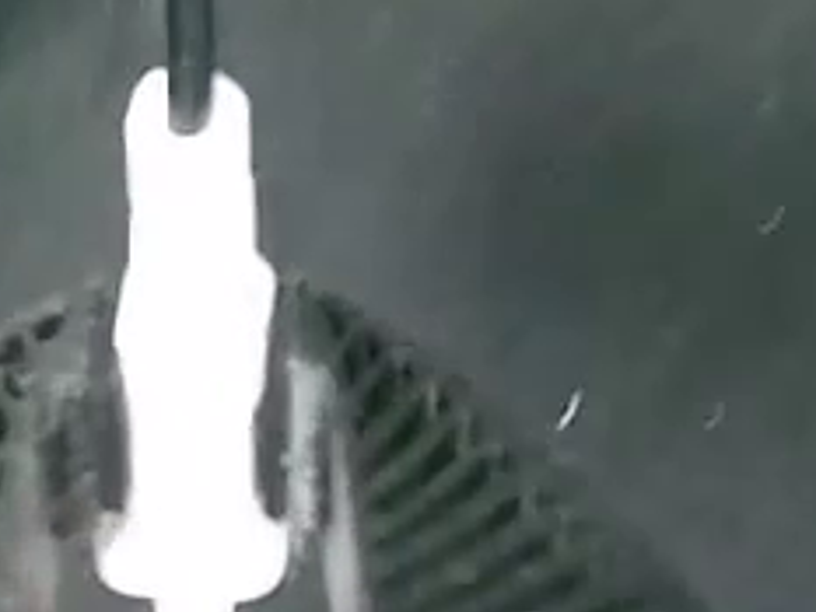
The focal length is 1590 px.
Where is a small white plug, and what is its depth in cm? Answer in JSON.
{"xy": [190, 239], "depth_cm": 12.5}
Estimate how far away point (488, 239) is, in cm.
19.9
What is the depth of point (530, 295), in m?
0.200
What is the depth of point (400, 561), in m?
0.100
